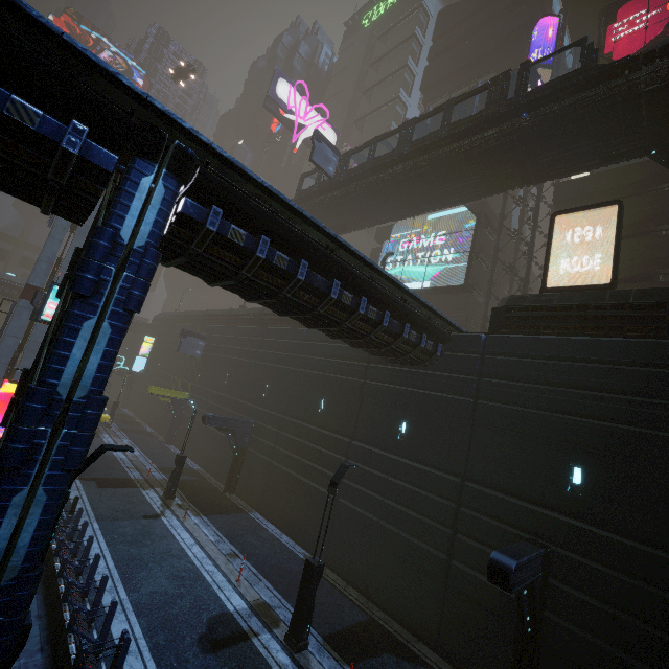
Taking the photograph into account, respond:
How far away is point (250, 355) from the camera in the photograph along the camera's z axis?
2675 cm

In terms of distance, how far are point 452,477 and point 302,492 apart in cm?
876

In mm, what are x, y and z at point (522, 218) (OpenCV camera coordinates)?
(17407, -10715, 31031)

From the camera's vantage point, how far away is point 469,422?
1366 cm

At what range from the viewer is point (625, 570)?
9352mm

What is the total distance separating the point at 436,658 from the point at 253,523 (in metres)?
10.9

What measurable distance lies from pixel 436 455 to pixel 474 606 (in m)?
5.08

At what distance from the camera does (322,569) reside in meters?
10.9

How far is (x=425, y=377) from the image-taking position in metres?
15.4

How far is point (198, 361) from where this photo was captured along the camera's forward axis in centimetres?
3378

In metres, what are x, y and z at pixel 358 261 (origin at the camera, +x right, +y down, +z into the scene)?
(0.75, -2.32, 10.67)

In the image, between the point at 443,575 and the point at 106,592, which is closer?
the point at 106,592

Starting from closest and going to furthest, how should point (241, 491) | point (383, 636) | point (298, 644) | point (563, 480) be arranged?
1. point (298, 644)
2. point (563, 480)
3. point (383, 636)
4. point (241, 491)

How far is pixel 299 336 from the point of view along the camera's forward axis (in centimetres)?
2305

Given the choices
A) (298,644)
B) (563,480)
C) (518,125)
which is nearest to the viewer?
(298,644)

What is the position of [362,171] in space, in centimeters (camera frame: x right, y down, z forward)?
(201, -1182, 2433)

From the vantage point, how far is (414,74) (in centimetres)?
5262

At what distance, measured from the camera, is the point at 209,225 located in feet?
24.4

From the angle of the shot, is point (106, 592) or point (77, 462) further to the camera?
point (106, 592)

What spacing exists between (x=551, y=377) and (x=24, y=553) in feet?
47.8

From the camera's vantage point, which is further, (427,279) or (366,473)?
(427,279)

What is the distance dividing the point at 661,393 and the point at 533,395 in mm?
3363

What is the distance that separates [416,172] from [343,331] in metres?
15.2
